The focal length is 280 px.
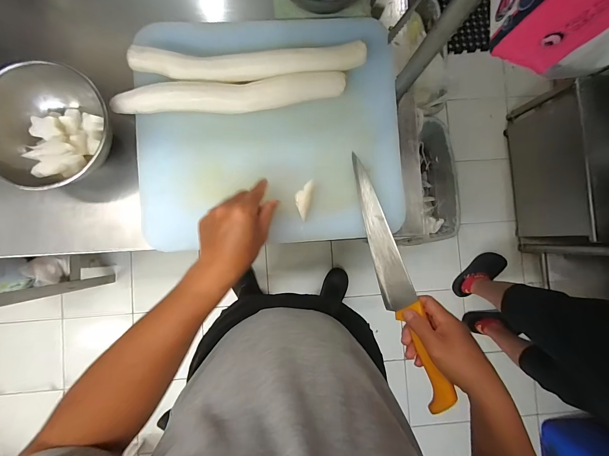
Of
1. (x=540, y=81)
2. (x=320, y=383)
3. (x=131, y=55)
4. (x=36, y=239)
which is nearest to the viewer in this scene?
(x=320, y=383)

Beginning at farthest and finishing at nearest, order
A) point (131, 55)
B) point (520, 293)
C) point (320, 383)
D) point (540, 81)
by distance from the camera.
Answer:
point (540, 81) > point (520, 293) > point (131, 55) > point (320, 383)

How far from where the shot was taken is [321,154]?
43.0 cm

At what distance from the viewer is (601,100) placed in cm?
95.2

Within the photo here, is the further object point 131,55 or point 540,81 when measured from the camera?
point 540,81

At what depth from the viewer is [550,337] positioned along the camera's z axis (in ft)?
2.793

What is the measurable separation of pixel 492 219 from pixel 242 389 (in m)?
1.594

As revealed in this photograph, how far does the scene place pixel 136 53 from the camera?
0.375m

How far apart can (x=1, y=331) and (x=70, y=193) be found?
1.370 metres

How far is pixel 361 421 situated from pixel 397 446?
3.6 cm

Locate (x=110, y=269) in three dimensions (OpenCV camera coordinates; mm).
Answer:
(-899, 192, 1280)

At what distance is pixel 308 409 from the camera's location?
239 millimetres

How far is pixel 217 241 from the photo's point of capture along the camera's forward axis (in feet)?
1.010

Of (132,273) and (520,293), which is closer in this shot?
(520,293)

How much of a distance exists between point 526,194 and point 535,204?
66 mm

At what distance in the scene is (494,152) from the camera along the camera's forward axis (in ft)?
4.618

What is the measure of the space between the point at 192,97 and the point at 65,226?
294 millimetres

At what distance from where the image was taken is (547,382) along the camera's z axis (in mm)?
937

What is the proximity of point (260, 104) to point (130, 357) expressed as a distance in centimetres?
34.4

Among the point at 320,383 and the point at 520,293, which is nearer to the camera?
the point at 320,383

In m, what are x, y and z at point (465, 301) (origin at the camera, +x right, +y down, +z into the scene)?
(0.778, 0.355, 1.332)

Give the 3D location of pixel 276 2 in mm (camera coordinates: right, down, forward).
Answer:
(-45, -370, 453)

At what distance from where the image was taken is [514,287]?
3.367ft
